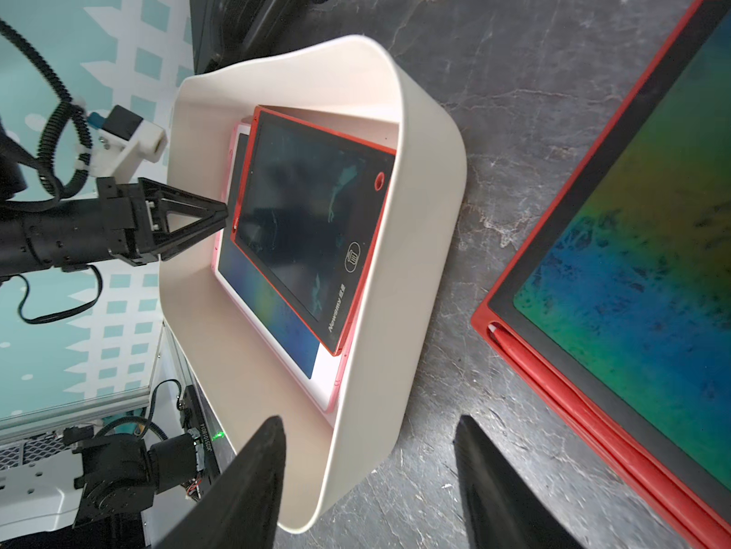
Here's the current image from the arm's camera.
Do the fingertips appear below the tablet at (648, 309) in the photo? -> Yes.
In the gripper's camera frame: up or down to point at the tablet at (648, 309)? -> Up, in its own frame.
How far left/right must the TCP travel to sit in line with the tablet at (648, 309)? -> I'd say 0.114 m right.
